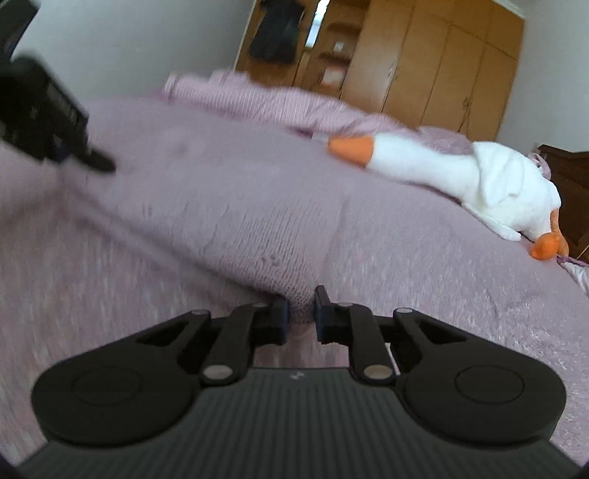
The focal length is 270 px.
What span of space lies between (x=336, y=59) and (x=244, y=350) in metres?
3.128

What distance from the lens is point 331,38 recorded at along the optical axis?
8.477ft

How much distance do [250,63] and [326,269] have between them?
3362mm

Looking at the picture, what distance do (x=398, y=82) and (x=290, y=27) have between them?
4.429ft

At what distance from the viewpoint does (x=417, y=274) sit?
27.7 centimetres

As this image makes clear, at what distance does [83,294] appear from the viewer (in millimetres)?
128

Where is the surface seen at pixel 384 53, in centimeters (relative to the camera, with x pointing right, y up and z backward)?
(80.4, 164.4, -213.2)

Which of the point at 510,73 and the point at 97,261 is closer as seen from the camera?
the point at 97,261

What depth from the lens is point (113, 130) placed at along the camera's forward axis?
41.9 cm

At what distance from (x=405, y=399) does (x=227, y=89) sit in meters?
0.993

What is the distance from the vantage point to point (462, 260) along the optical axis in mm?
354

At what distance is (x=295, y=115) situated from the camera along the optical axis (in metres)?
0.890

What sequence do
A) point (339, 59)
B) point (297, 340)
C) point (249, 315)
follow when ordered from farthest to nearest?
point (339, 59)
point (297, 340)
point (249, 315)

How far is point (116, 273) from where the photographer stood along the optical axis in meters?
0.155

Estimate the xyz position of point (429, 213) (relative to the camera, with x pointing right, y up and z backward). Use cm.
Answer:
(27.1, 3.0, -53.1)

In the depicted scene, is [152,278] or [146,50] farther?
[146,50]

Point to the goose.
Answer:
(460, 181)

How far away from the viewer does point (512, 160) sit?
63.9 cm
